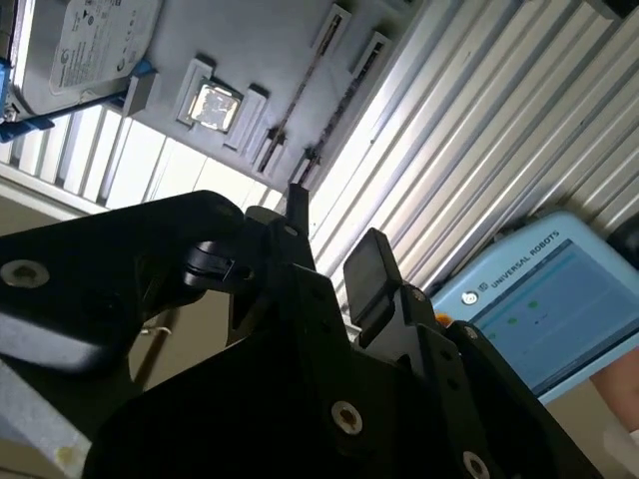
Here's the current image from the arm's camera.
Of the spot at (464, 26) and the spot at (458, 417), the one with the larger depth is the spot at (464, 26).
From the viewpoint of this photo, the spot at (504, 215) is 39.3 centimetres away.
The distance between the lens and the spot at (518, 293) is 40.7 centimetres.
The estimated depth of the spot at (482, 283) from the camera is 39.6 centimetres.
The range from the camera to the spot at (212, 360) is 7.3 centimetres.
